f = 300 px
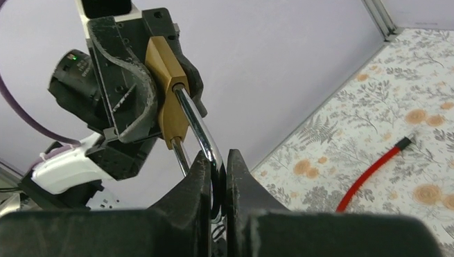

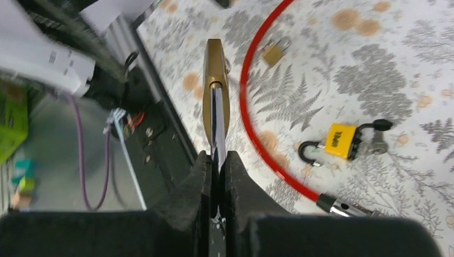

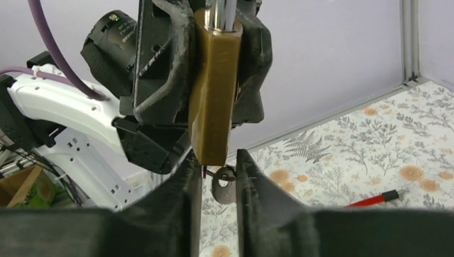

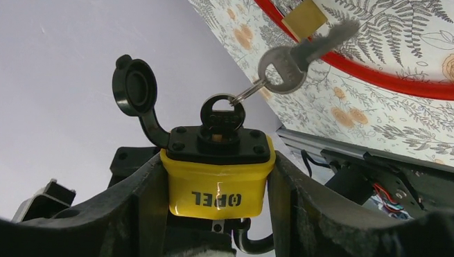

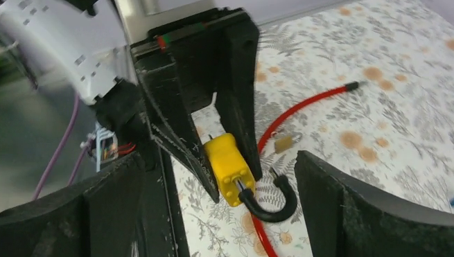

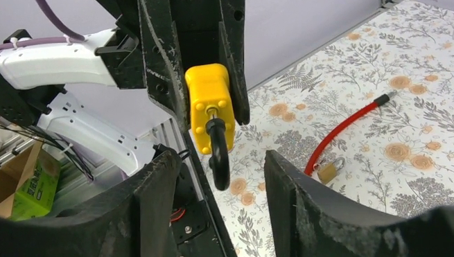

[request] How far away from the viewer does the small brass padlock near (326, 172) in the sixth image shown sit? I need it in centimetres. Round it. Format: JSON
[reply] {"estimate_cm": 54}
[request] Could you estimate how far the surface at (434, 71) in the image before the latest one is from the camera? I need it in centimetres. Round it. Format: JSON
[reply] {"estimate_cm": 63}
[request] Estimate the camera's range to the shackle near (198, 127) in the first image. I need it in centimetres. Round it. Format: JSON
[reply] {"estimate_cm": 15}
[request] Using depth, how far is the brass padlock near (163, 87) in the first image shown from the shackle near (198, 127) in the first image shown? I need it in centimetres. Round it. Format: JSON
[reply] {"estimate_cm": 4}
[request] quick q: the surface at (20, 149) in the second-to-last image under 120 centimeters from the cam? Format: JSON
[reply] {"estimate": true}
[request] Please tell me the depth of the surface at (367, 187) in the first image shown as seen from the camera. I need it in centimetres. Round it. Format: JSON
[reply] {"estimate_cm": 58}
